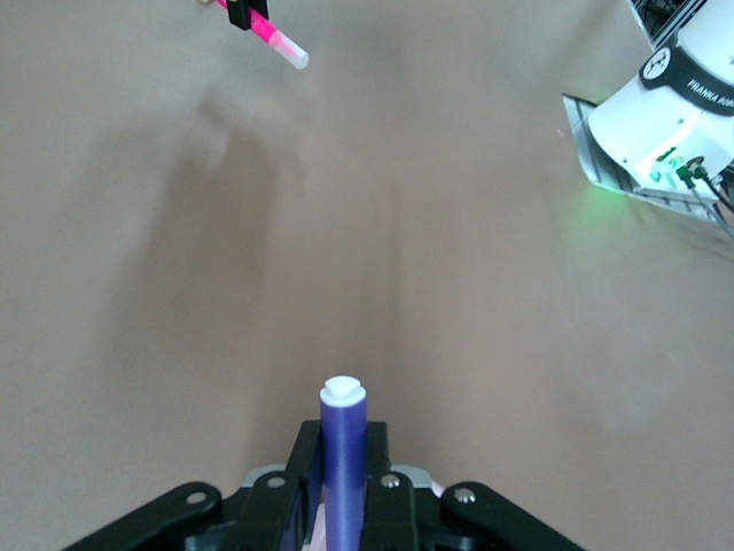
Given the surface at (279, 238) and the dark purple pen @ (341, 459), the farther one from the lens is the surface at (279, 238).
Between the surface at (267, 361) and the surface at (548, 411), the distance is 0.250 meters.
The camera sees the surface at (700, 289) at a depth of 0.560 meters.
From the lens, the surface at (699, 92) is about 0.544 meters away.
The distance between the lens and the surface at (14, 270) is 0.311 meters.
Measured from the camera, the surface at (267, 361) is 0.336 meters away.
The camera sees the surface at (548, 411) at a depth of 0.394 meters.
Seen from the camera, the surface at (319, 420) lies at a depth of 0.161 meters.
